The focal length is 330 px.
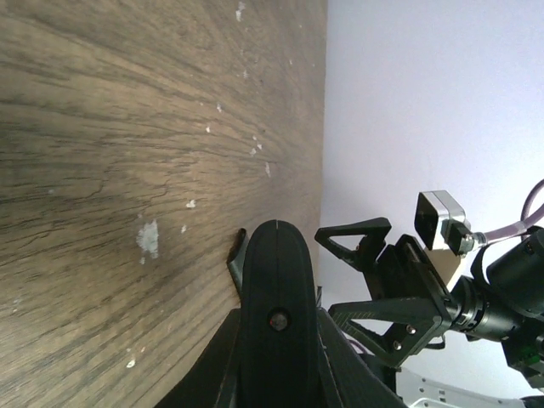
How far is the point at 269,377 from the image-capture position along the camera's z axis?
2.47 inches

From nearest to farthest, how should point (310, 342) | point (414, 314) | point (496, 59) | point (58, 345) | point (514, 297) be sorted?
point (310, 342) < point (58, 345) < point (414, 314) < point (514, 297) < point (496, 59)

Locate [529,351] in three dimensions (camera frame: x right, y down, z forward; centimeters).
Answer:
(24.4, 13.9, 31.7)

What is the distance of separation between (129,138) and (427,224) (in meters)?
0.25

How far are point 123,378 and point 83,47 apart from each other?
14.1 centimetres

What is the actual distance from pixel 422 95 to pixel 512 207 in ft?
1.01

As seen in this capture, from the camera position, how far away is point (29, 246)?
10.5cm

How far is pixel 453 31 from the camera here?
69.3 cm

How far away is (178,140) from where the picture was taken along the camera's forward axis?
18.5 cm

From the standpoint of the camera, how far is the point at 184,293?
0.654 feet

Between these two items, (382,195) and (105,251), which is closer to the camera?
(105,251)

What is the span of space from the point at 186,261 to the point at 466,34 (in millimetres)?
773

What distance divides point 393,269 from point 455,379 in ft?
2.07

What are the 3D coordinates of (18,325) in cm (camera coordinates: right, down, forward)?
(-8.1, 3.7, 10.3)

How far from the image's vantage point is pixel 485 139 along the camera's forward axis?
701 mm

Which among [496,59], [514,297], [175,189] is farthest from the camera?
[496,59]

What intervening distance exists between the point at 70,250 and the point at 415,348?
0.26 m

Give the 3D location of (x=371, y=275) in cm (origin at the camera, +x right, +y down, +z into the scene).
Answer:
(10.4, 7.4, 35.8)

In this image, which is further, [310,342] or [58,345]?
[58,345]

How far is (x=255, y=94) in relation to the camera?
0.30 meters

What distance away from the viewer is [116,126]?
139 mm

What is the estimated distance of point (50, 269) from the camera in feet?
0.37

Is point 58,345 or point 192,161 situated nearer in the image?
point 58,345
